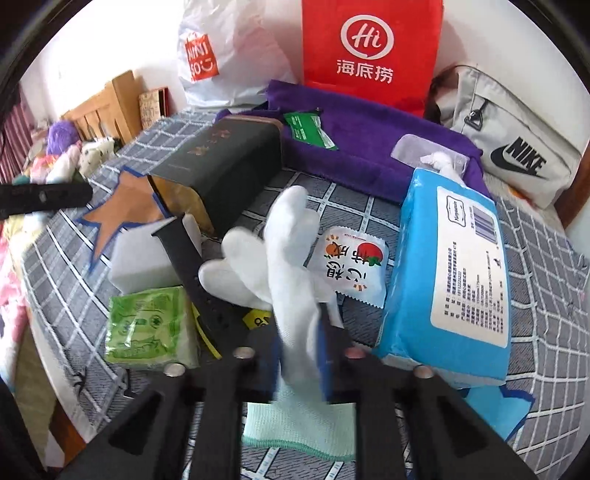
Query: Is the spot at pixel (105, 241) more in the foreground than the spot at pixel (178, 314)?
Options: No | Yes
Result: No
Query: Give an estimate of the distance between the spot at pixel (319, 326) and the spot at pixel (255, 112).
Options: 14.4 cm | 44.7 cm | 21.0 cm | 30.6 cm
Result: 30.6 cm
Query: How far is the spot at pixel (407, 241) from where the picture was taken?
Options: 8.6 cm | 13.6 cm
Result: 13.6 cm
